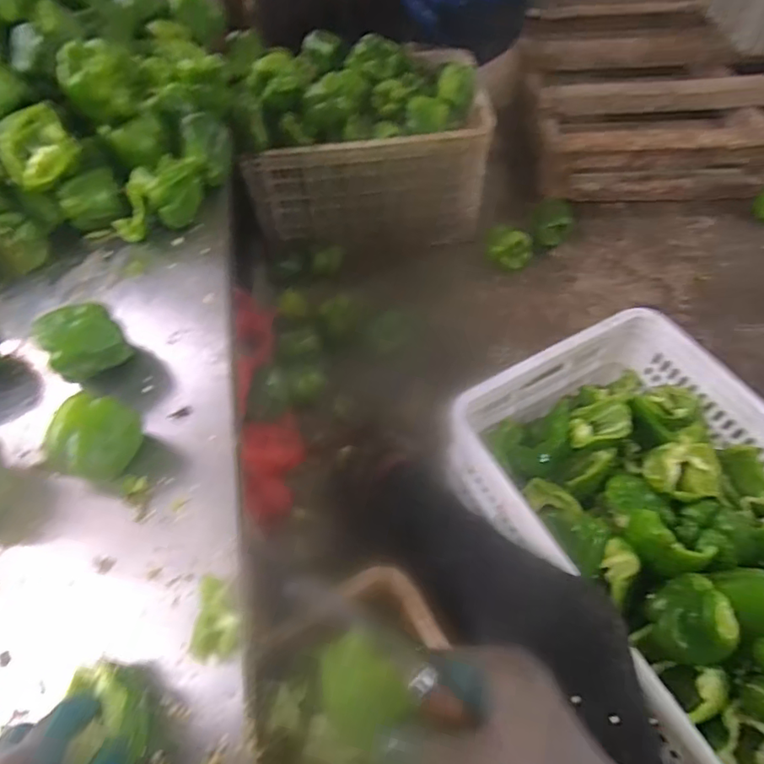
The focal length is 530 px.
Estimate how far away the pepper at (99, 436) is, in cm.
53.4
